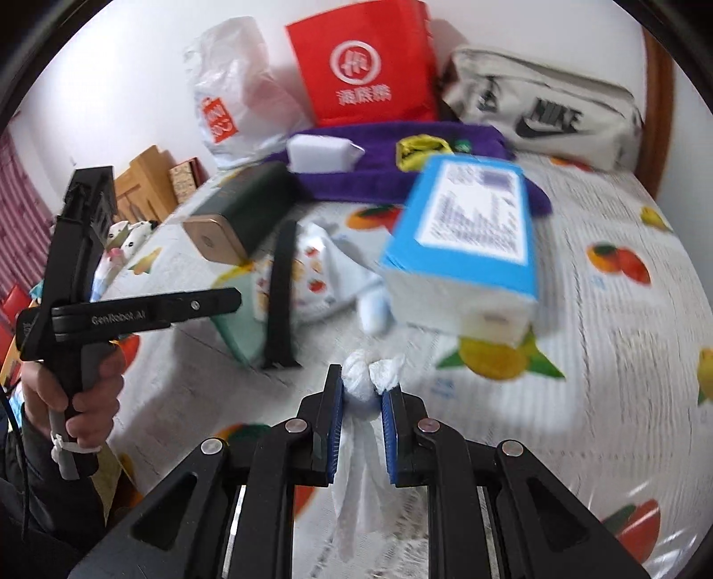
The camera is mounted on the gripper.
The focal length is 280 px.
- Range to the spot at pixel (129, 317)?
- Around 10.8 centimeters.
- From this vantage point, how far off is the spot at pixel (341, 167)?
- Somewhere near 32.0 centimeters.
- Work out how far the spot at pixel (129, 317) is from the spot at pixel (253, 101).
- My estimate is 46.5 centimeters.
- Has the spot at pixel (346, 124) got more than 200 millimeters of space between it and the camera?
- Yes
